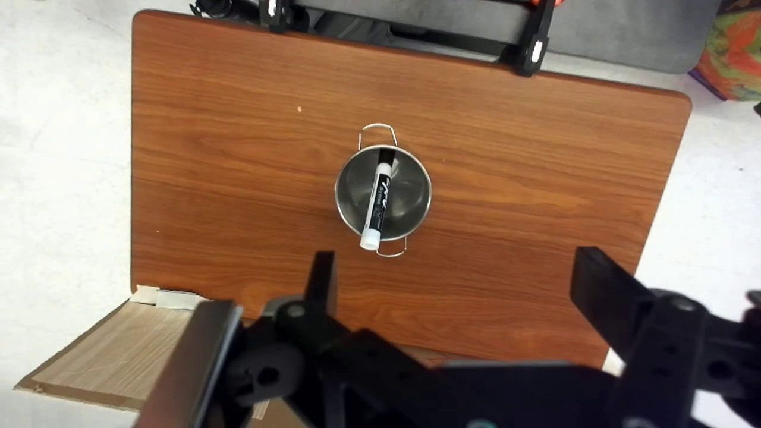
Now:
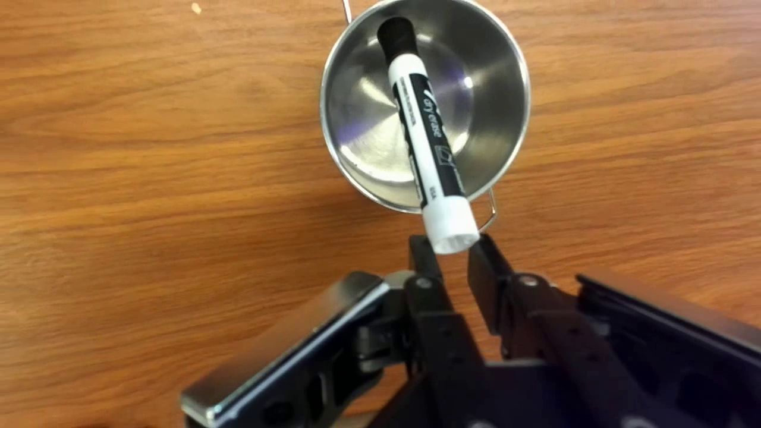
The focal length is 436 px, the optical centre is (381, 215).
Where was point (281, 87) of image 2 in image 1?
[328, 155]
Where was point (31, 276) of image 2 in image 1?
[187, 209]
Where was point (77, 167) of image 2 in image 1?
[223, 166]
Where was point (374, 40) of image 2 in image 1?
[374, 152]
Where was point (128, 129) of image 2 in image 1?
[251, 154]
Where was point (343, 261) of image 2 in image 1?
[336, 248]
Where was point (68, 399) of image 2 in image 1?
[184, 273]
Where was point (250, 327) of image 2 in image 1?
[280, 266]
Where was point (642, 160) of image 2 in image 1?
[514, 244]
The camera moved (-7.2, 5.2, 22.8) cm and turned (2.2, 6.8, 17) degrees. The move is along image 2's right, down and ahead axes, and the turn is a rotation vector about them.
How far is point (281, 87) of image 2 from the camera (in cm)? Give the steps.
Match in image 1: (328, 155)
Lens distortion: small
With the camera's turn undone = (328, 155) rotated by (-2.2, -6.8, -17) degrees = (262, 197)
Disparity in y = 197 - 87 = 110 px
Pixels from centre = 197 - 215 = -18 px
Depth = (focal length * move down - pixels from centre * move ahead) / disparity = (436 * 5.2 - (-18) * 22.8) / 110 = (2267.2 - (-410.4)) / 110 = 2677.6 / 110 = 24.3 cm
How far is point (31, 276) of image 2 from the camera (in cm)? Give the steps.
Match in image 1: (187, 209)
Lens distortion: small
With the camera's turn undone = (187, 209) rotated by (-2.2, -6.8, -17) degrees = (131, 294)
Disparity in x = 131 - 31 = 100 px
Pixels from centre = 131 - 381 = -250 px
Depth = (focal length * move right - pixels from centre * move ahead) / disparity = (436 * (-7.2) - (-250) * 22.8) / 100 = (-3139.2 - (-5700)) / 100 = 2560.8 / 100 = 25.6 cm
